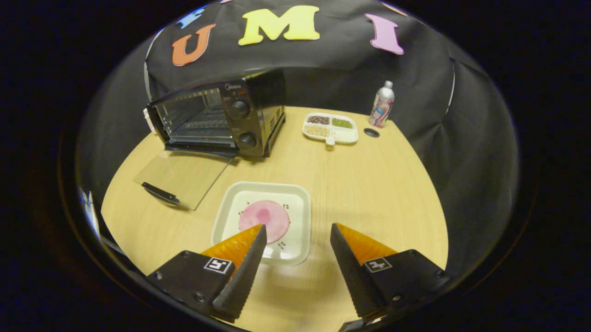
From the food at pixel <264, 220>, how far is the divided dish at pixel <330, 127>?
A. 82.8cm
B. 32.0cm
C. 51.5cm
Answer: B. 32.0cm
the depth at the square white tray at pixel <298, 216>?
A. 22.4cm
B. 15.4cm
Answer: A. 22.4cm
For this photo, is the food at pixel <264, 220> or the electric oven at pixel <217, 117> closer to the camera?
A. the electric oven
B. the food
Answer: B. the food
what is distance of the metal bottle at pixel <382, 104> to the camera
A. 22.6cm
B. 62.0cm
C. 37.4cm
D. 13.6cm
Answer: C. 37.4cm
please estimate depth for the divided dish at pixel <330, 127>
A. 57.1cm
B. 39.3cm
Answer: B. 39.3cm
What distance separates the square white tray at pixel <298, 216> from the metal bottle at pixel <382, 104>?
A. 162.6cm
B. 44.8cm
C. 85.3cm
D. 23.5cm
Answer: B. 44.8cm
